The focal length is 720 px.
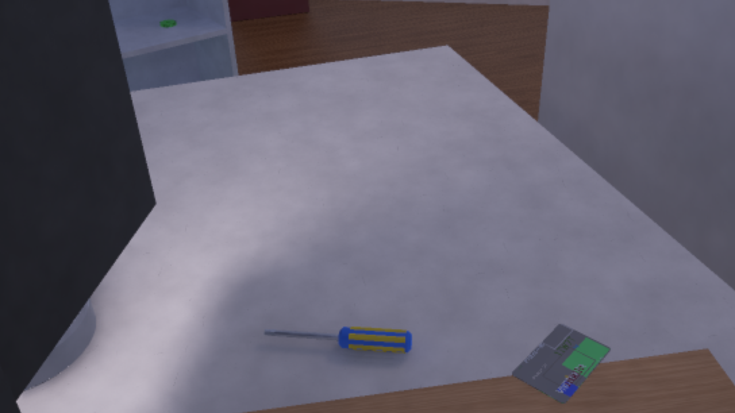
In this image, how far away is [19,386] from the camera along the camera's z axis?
473 mm

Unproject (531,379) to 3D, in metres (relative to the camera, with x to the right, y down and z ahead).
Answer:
(0.144, 0.152, 0.628)

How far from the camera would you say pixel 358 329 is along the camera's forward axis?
2.178 ft

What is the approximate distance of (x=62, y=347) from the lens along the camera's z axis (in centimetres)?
65.5

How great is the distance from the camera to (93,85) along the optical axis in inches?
21.37

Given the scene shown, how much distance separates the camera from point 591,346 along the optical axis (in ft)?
2.16

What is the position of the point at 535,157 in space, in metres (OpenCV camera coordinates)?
(0.226, -0.066, 0.956)

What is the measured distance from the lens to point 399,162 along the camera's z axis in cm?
95.8

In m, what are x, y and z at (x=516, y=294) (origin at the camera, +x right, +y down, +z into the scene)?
(0.152, 0.089, 0.725)

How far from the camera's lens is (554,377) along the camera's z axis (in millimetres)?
629

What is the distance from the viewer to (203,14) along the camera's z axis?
182.7cm

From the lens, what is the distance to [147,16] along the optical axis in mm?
1826
